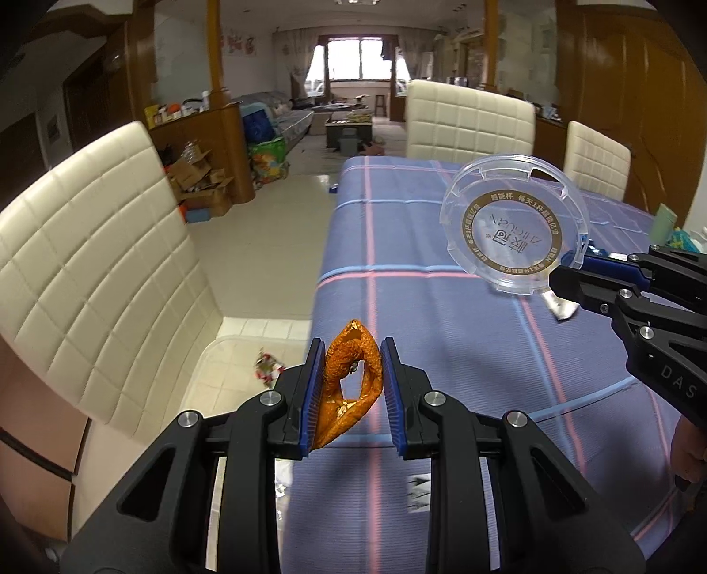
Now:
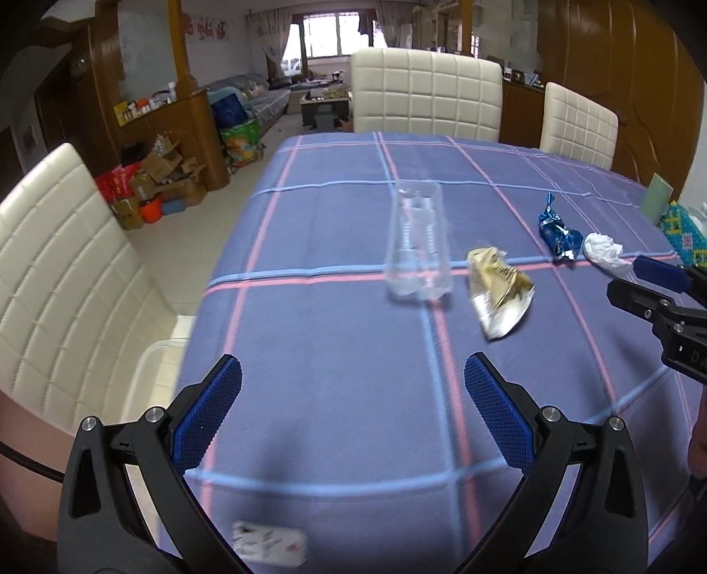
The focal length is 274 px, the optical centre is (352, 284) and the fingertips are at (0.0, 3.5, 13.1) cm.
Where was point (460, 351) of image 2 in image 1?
[543, 328]
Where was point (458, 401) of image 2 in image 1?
[550, 360]
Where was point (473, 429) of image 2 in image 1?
[562, 380]
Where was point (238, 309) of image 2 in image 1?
[372, 294]
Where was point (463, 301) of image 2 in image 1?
[538, 295]
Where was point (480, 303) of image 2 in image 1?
[548, 296]
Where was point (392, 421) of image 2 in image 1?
[513, 374]
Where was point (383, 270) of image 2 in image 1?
[480, 271]
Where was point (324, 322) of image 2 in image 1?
[449, 305]
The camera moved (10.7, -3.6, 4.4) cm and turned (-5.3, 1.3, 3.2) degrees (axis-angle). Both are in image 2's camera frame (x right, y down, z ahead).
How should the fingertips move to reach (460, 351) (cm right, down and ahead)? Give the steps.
Match in image 1: (543, 328)
Lens distortion: too large to triangulate
Depth ≈ 18.2 cm
Right of the camera ≈ 7.8 cm
Down from the camera ≈ 4.9 cm
Offset = (right, down, depth) - fingertips = (7.8, 4.9, 18.2) - (0.0, 3.5, 13.1) = (7.8, 1.4, 5.1) cm
Between the fingers? no
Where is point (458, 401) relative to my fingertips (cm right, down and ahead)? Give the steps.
Match in image 1: (550, 360)
Lens distortion: too large to triangulate
Depth ≈ 15.8 cm
Right of the camera ≈ 7.0 cm
Down from the camera ≈ 7.7 cm
Offset = (right, down, depth) - fingertips = (7.0, 7.7, 15.8) - (0.0, 3.5, 13.1) = (7.0, 4.2, 2.7) cm
Between the fingers? no
